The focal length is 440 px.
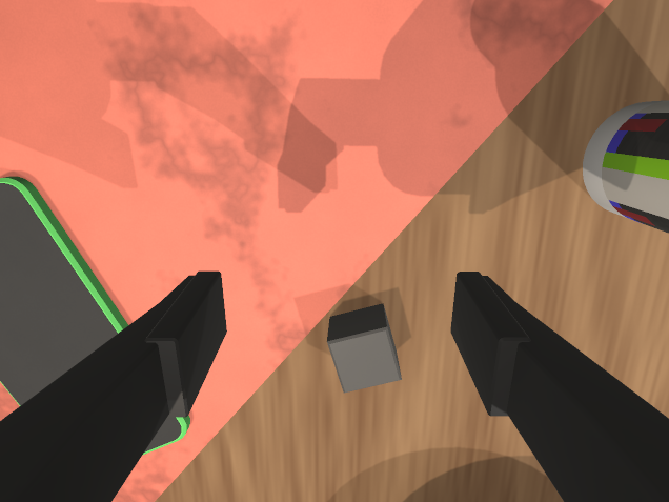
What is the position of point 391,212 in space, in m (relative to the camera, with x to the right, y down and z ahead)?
(0.025, -0.017, 0.188)

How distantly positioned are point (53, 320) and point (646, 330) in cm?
27.4

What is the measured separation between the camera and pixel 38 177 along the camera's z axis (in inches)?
7.50

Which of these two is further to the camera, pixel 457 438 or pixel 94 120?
pixel 457 438

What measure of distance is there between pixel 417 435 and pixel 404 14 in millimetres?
194

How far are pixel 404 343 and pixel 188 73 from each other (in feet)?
0.49

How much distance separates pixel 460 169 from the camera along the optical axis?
0.18m

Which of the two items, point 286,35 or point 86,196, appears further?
point 86,196

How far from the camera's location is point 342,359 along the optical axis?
0.18m

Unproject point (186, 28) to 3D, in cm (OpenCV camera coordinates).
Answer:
(-5.7, -8.6, 17.1)

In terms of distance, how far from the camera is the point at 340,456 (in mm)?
229

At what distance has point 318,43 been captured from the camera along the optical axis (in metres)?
0.17

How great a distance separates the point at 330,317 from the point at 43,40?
162 millimetres

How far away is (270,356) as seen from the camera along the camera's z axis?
211 mm

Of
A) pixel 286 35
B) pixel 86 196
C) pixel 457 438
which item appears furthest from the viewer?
pixel 457 438

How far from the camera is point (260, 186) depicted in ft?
0.61

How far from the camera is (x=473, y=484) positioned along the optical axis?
231mm

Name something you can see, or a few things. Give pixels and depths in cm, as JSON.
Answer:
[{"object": "phone", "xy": [35, 295], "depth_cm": 19.8}, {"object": "cube", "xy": [363, 348], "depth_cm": 18.1}]
